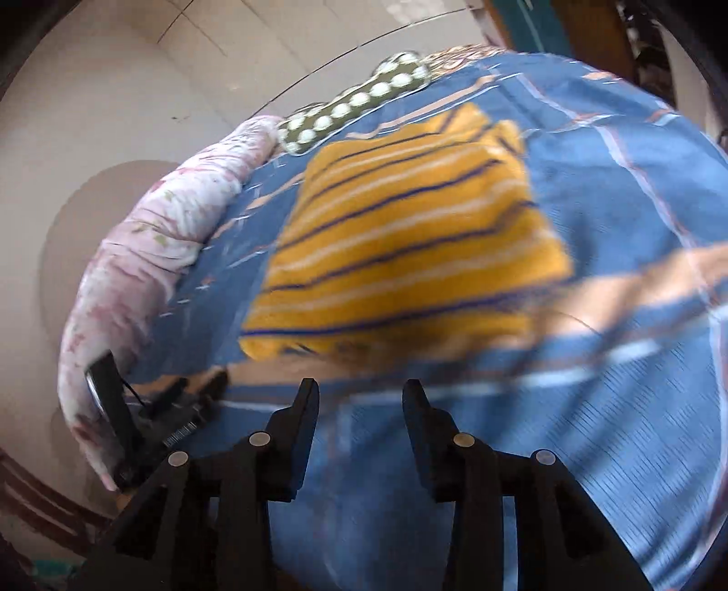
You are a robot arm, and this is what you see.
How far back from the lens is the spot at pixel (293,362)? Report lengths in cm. 20.5 cm
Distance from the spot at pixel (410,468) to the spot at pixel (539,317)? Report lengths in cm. 10.1 cm
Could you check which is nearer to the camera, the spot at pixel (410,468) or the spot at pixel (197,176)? The spot at pixel (410,468)
